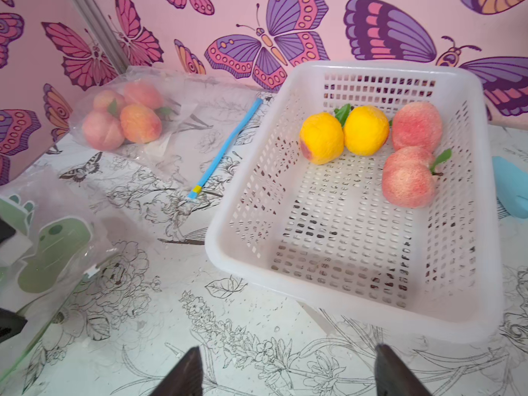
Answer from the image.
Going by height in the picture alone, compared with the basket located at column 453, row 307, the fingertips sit lower.
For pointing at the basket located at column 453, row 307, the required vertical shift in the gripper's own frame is down.
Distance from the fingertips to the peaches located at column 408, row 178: 28.3 cm.
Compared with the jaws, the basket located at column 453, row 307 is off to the right.
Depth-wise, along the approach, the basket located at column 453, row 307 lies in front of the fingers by 11.0 cm.
